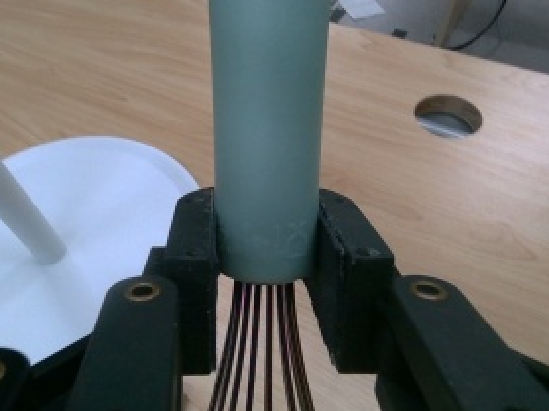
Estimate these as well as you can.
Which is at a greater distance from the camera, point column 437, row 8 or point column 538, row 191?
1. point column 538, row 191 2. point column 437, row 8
2.
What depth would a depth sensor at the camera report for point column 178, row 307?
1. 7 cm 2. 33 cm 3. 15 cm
1.
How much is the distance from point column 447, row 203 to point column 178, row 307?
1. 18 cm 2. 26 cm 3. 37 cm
2.
